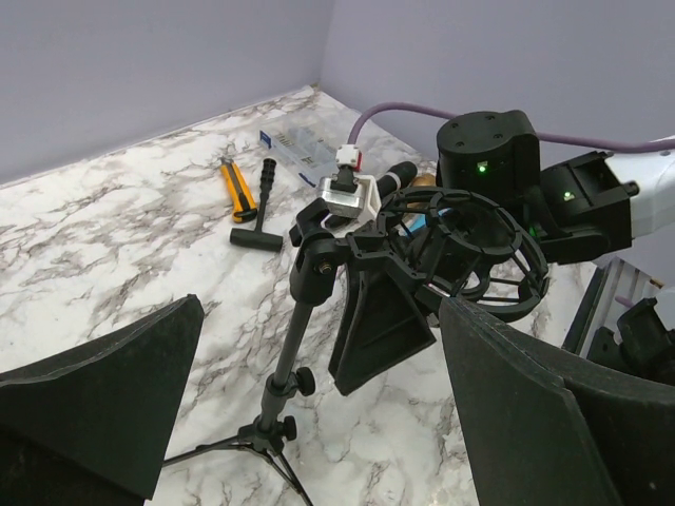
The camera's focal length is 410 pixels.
Q1. Which of the surface at <114, 59> or the surface at <324, 486> is the shorter distance from the camera? Return JSON.
A1. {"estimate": "surface at <324, 486>"}

Q2. Quick check: how far is the surface at <393, 73> from the surface at <486, 261> (cm)? Return JSON.
A2. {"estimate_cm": 71.8}

Q3. From where the camera is, is the surface at <227, 388> the more distant one compared to the surface at <486, 261>? Return JSON.
A3. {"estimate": true}

Q4. Say how far the surface at <227, 388> is from the surface at <114, 59>. Measure in cm. Return JSON.
A4. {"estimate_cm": 48.2}

Q5. Compute the norm of the vector from the surface at <324, 486> to the surface at <486, 235>. Measure in cm. Return JSON.
A5. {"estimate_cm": 29.4}

